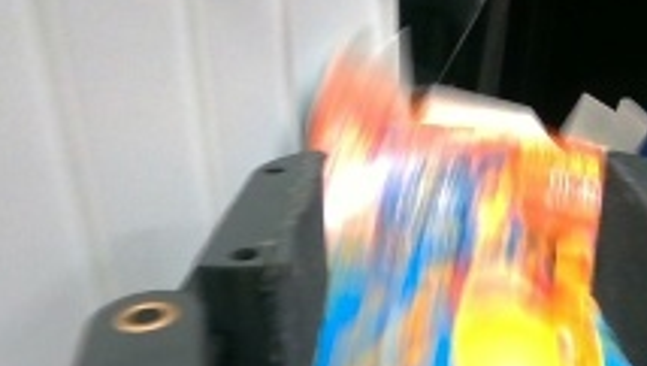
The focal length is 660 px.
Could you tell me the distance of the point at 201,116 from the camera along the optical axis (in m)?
0.133

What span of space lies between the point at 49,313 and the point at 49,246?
1.1cm

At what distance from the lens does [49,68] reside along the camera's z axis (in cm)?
10.3

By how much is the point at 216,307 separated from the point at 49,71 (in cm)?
4.6

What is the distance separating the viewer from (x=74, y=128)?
109 mm

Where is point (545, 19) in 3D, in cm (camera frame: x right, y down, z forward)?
(50.3, -37.0, 145.2)

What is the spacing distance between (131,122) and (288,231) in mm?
45

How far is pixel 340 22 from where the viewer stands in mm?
172

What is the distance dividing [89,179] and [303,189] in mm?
38

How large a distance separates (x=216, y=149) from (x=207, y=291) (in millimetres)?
62

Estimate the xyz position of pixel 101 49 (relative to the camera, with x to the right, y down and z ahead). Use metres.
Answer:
(-0.034, -0.021, 0.110)

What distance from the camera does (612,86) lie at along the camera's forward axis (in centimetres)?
133.7

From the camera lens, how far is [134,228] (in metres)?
0.123

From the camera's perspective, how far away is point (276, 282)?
0.080 metres

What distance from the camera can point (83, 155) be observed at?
0.365ft

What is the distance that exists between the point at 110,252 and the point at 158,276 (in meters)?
0.015

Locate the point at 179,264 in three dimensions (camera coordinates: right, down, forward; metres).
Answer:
(-0.028, 0.016, 0.135)

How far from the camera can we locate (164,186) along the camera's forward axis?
0.128m
